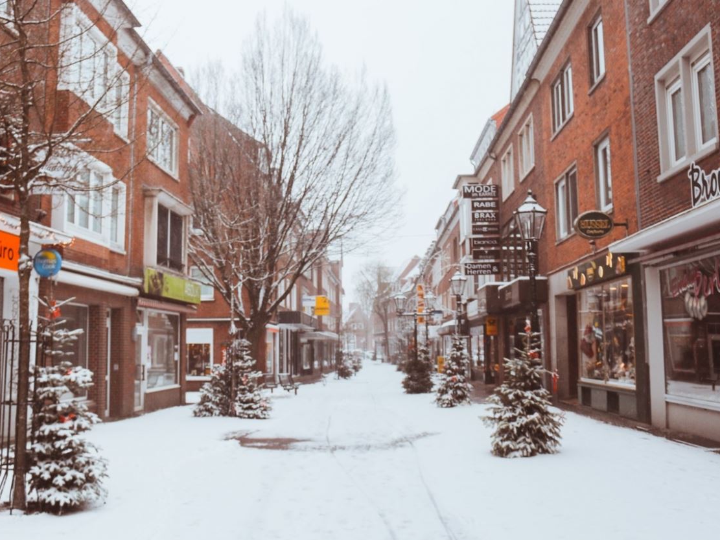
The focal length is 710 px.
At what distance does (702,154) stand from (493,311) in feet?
49.8

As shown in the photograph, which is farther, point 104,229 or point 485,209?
point 485,209

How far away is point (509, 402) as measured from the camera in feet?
32.4

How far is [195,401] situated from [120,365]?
7.76 meters

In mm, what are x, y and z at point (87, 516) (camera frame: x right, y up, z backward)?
(-2484, -2249, -6495)

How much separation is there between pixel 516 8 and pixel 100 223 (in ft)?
71.7

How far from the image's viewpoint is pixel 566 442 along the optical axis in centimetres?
1063

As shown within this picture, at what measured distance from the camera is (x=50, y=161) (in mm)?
9976

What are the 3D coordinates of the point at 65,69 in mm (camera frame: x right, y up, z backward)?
(-3436, 2339, -8333)

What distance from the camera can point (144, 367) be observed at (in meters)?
18.4

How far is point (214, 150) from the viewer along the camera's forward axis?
2004 cm

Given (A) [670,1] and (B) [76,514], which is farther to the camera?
(A) [670,1]

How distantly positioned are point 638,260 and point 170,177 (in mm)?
13063

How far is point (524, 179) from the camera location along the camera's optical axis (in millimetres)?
22836

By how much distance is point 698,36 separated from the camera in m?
10.3

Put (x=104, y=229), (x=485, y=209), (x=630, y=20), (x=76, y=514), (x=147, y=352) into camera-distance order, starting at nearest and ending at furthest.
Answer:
1. (x=76, y=514)
2. (x=630, y=20)
3. (x=104, y=229)
4. (x=147, y=352)
5. (x=485, y=209)

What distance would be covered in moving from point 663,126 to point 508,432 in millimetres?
5923

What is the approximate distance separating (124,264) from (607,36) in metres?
11.9

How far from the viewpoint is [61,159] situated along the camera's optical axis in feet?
34.6

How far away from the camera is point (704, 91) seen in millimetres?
10618

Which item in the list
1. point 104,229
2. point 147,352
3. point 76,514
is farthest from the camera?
point 147,352

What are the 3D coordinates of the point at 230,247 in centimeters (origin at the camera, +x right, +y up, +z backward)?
(-362, 63, -1988)

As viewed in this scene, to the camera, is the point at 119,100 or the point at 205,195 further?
the point at 205,195
